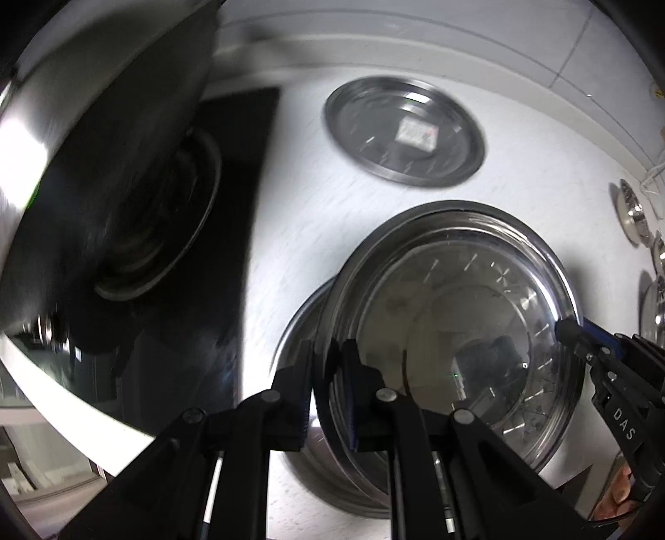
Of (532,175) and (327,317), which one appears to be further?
(532,175)

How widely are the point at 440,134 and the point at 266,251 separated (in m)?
0.238

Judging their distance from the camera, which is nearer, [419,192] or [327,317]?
[327,317]

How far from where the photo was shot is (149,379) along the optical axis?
0.613 ft

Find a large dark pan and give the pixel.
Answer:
[125,166]

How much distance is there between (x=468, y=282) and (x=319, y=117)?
0.237 m

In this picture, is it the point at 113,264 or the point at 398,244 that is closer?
the point at 398,244

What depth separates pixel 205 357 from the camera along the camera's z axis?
7.61 inches

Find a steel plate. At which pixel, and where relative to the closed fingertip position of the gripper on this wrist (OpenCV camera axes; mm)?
(457,332), offset (79, -1, 9)

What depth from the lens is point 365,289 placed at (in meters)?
0.136

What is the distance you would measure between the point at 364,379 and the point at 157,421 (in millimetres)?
228

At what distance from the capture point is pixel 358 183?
22.7 centimetres

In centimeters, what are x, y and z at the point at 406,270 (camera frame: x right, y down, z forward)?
(4.4, -0.5, 14.2)

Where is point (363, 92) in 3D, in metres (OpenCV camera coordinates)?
(0.042, -0.233, 0.253)

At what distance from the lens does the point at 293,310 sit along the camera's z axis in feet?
0.665

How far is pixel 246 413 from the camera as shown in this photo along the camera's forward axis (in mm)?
67

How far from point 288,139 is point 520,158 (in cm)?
30.1

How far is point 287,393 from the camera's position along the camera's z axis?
0.265ft

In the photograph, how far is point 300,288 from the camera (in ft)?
0.677
